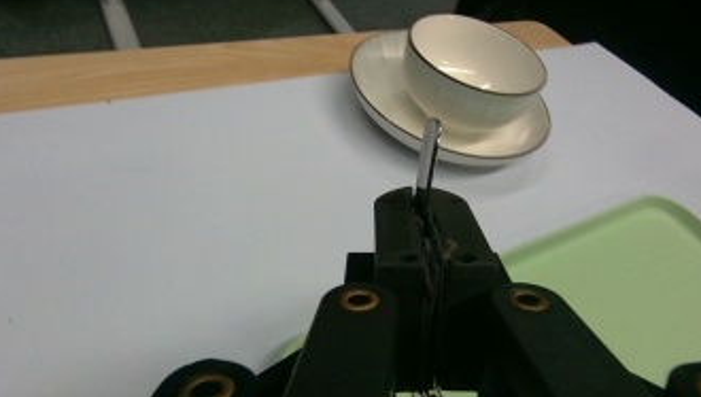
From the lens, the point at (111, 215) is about 28.1 cm away.
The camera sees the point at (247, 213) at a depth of 30.2 cm.
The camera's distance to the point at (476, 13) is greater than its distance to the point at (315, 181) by 124.0 cm.
